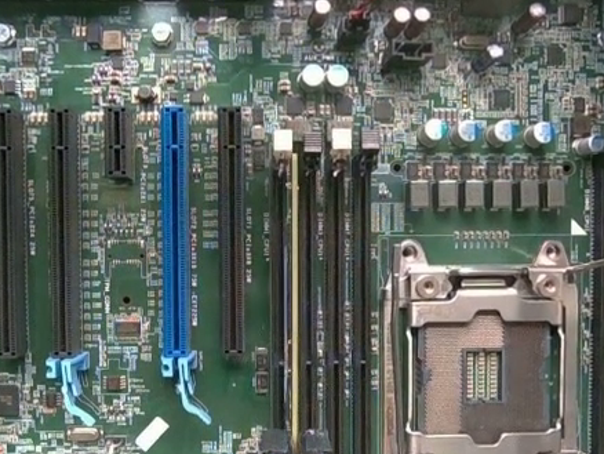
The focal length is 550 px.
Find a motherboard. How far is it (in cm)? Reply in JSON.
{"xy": [134, 272], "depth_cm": 20.5}
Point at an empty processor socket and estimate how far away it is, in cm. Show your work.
Location: (486, 369)
Edges: (382, 372), (578, 372)
Apparent span = 578 - 382 = 196 px
Actual span ≈ 7.7 cm
Depth = focal length · actual span / apparent span = 550 · 7.7 / 196 = 21.6 cm
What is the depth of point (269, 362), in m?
0.207
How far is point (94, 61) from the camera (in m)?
0.202
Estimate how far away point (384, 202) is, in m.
0.206
